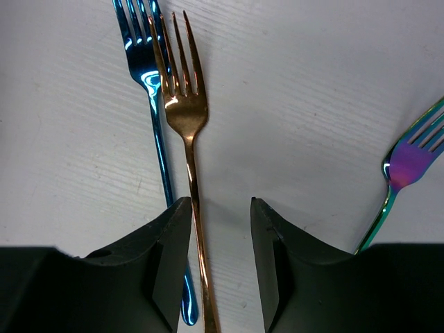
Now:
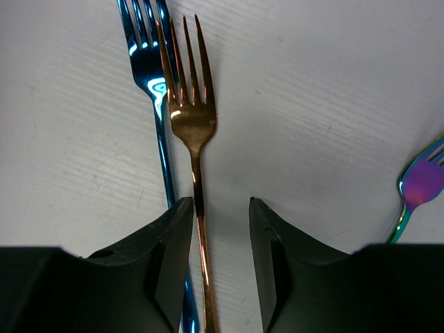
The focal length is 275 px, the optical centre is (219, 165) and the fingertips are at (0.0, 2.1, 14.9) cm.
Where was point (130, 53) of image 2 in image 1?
[126, 48]
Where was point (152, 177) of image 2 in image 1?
[149, 166]
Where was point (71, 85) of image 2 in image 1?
[72, 81]
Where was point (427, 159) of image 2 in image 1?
[409, 142]
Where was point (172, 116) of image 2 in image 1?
[166, 107]
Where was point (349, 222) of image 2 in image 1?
[337, 205]
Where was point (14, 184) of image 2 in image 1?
[21, 176]
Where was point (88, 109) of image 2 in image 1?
[88, 103]
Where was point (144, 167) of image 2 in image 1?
[142, 157]
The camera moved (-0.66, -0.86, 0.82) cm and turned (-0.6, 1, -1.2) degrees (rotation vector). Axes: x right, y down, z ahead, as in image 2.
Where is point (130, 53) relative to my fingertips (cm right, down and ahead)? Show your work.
Same point in image 1: (126, 48)
Lens distortion: small
Without the rotation = (126, 48) rotated by (0.6, -1, 1.2) degrees = (123, 42)
Disparity in y = 42 - 53 = -11 px
Pixels from centre = 42 - 165 = -123 px
Depth = (focal length * move down - pixels from centre * move ahead) / disparity = (275 * (-0.86) - (-123) * 0.82) / (-11) = (-236.5 - (-100.86)) / (-11) = -135.64 / (-11) = 12.3 cm
Right of the camera = (x - centre x) * depth / focal length = (130 - 219) * 12.3 / 275 = -4.0 cm
Down from the camera = (y - centre y) * depth / focal length = (53 - 165) * 12.3 / 275 = -5.0 cm
Offset = (right, down, depth) - fingertips = (-4.0, -5.0, 12.3) - (0.0, 2.1, 14.9) = (-4.0, -7.1, -2.6) cm
Would closing now pinch that exact spot? no
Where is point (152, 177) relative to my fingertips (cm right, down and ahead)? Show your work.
Same point in image 1: (149, 166)
Lens distortion: small
Without the rotation = (149, 166) rotated by (0.6, -1, 1.2) degrees = (144, 162)
Disparity in y = 162 - 177 = -15 px
Pixels from centre = 162 - 165 = -3 px
Depth = (focal length * move down - pixels from centre * move ahead) / disparity = (275 * (-0.86) - (-3) * 0.82) / (-15) = (-236.5 - (-2.46)) / (-15) = -234.04 / (-15) = 15.6 cm
Right of the camera = (x - centre x) * depth / focal length = (152 - 219) * 15.6 / 275 = -3.8 cm
Down from the camera = (y - centre y) * depth / focal length = (177 - 165) * 15.6 / 275 = 0.7 cm
Offset = (right, down, depth) - fingertips = (-3.8, 0.7, 15.6) - (0.0, 2.1, 14.9) = (-3.8, -1.4, 0.7) cm
Would closing now pinch that exact spot? maybe
